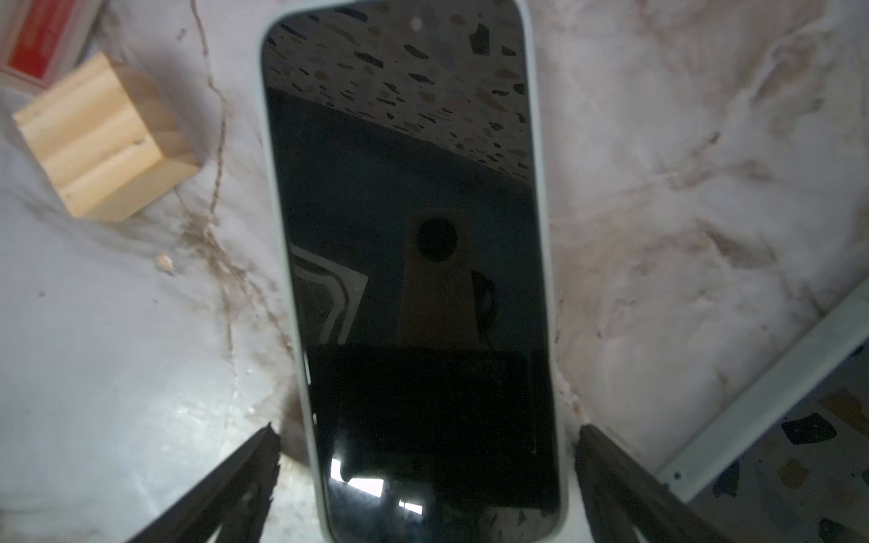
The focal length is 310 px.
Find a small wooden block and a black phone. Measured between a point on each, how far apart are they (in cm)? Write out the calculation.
Small wooden block: at (107, 142), depth ≈ 7.9 cm
Black phone: at (403, 142), depth ≈ 8.3 cm
Offset in the image plane ≈ 7.7 cm
Depth offset = 8.3 - 7.9 = 0.4 cm
Total distance = √(offset in the image plane² + depth offset²) = √(7.7² + 0.4²) = 7.7 cm
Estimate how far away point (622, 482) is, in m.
0.073
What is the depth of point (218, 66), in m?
0.092
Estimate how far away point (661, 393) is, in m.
0.095
